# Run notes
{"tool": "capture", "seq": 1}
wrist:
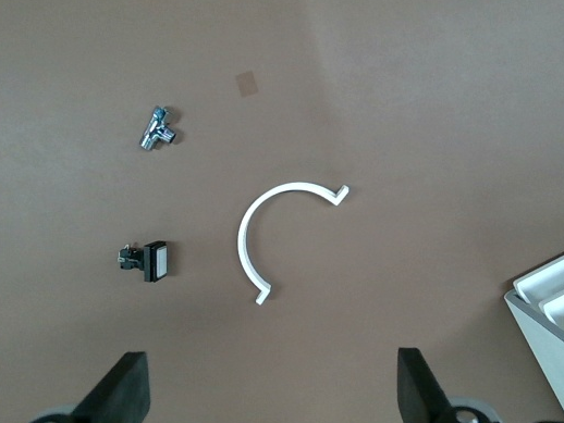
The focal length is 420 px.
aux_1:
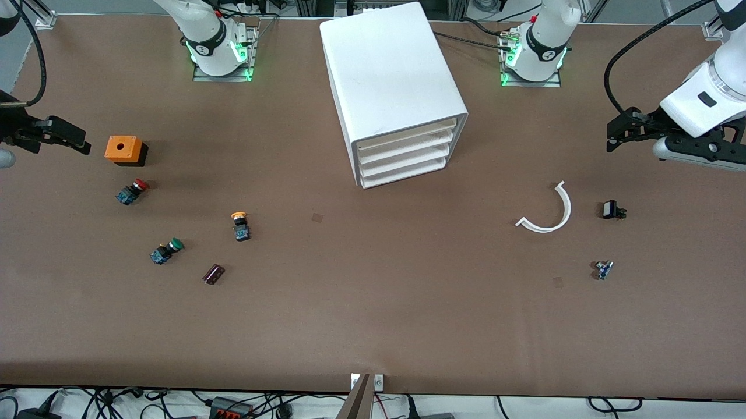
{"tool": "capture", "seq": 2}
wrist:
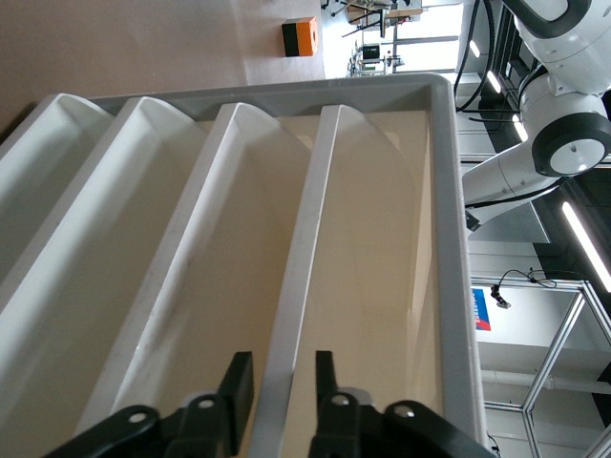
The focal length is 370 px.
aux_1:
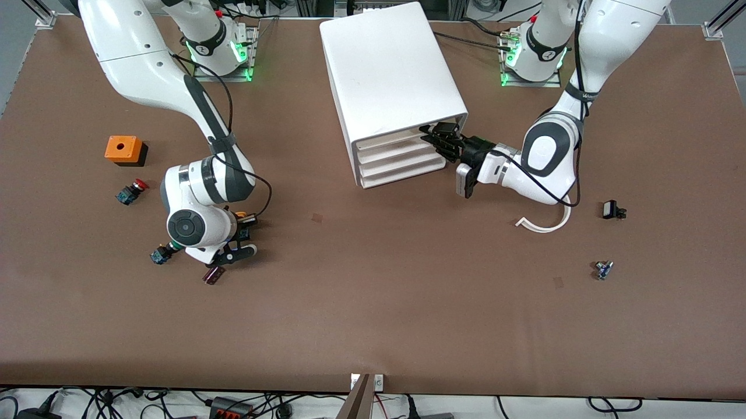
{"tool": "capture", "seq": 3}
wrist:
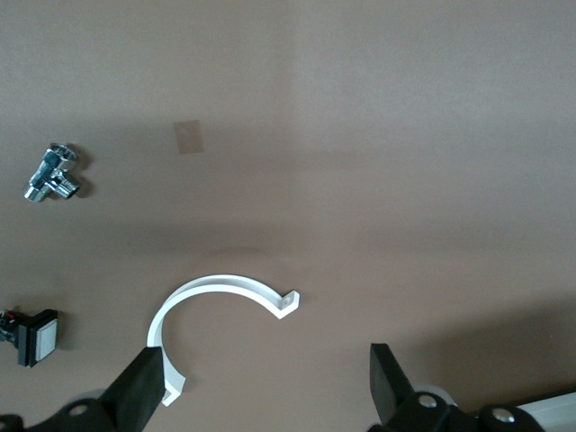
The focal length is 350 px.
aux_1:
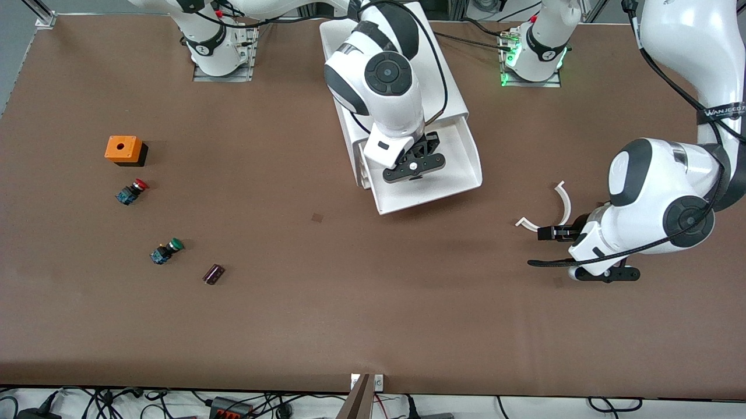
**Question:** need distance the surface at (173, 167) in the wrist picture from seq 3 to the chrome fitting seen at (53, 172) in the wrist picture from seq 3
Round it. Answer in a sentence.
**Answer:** Going straight from the surface at (173, 167) in the wrist picture from seq 3 to the chrome fitting seen at (53, 172) in the wrist picture from seq 3 covers 11 centimeters.

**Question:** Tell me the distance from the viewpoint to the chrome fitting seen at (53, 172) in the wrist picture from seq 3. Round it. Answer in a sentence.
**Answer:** The range from the camera to the chrome fitting seen at (53, 172) in the wrist picture from seq 3 is 32 centimeters.

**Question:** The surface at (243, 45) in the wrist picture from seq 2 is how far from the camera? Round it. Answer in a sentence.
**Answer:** The distance from the camera to the surface at (243, 45) in the wrist picture from seq 2 comes out to 63 centimeters.

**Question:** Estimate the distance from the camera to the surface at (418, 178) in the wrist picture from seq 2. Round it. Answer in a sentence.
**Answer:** The surface at (418, 178) in the wrist picture from seq 2 lies at roughly 23 centimeters from the camera.

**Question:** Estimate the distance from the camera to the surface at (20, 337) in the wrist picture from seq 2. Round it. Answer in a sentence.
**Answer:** The distance between the lens and the surface at (20, 337) in the wrist picture from seq 2 is 17 centimeters.

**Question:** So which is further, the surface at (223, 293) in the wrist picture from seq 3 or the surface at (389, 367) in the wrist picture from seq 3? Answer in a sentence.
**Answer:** Of the surface at (223, 293) in the wrist picture from seq 3 and the surface at (389, 367) in the wrist picture from seq 3, the camera is farther from the surface at (223, 293) in the wrist picture from seq 3.

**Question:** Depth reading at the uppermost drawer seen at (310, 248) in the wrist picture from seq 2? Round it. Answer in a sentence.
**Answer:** The picture puts the uppermost drawer seen at (310, 248) in the wrist picture from seq 2 at a depth of 17 centimeters.

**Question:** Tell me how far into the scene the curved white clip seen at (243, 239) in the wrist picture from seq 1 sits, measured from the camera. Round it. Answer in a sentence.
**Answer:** The curved white clip seen at (243, 239) in the wrist picture from seq 1 lies at roughly 57 centimeters from the camera.

